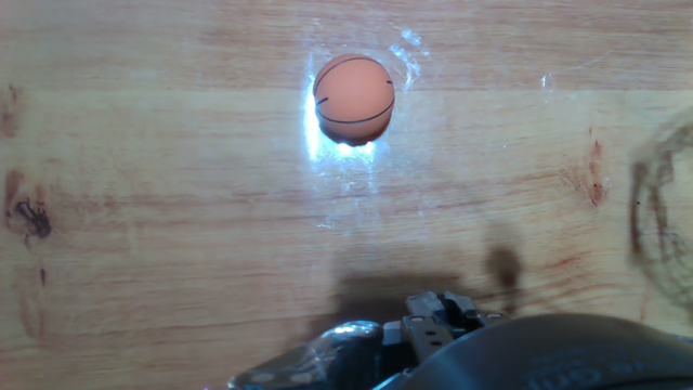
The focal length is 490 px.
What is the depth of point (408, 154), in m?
0.391
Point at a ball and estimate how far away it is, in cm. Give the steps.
Position in the image: (352, 88)
Opposite edges: (354, 54), (354, 143)
Span in the image = 143 - 54 = 89 px
Real span ≈ 6.3 cm
Depth = focal length * real span / span in the image = 490 * 6.3 / 89 = 34.7 cm
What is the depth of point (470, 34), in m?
0.389
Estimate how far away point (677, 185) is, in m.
0.394
